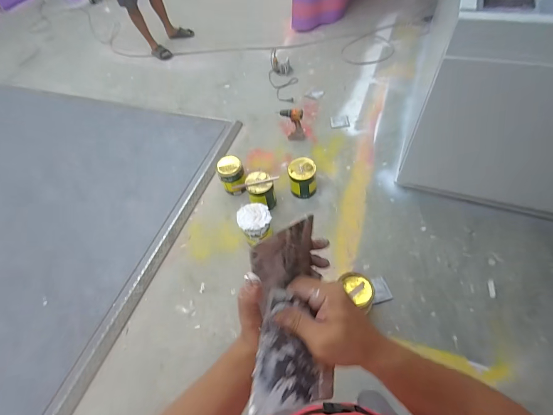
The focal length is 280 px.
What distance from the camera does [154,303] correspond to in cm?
152.3

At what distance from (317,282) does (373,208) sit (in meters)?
1.487

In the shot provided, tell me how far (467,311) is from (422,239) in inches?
15.57

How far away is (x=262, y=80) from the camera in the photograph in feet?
8.489

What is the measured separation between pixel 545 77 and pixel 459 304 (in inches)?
41.92

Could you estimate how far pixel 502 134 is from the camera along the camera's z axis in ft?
4.739

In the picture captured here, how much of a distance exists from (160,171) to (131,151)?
349mm

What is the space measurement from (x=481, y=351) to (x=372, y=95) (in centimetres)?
187.4

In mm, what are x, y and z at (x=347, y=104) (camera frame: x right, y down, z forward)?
(587, -850, 2321)

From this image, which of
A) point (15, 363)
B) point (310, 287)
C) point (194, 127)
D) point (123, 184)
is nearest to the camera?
point (310, 287)

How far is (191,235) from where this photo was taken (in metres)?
1.754

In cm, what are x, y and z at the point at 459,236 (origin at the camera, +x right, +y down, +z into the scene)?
(102.8, 16.3, 158.7)

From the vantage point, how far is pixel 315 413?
16.61 inches

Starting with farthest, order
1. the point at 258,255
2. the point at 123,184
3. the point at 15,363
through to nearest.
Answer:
the point at 123,184 > the point at 15,363 > the point at 258,255

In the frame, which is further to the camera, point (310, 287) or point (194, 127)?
point (194, 127)

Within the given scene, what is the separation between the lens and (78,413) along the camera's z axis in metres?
1.294

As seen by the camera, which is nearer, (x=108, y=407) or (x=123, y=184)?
(x=108, y=407)

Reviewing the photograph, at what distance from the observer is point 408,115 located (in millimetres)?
2128

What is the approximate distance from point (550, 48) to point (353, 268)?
4.171ft

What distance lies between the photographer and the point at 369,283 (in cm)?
124.1

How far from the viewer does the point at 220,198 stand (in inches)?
73.08

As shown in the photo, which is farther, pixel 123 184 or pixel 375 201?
pixel 123 184

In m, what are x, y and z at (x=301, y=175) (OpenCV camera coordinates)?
(0.147, -0.188, 1.644)
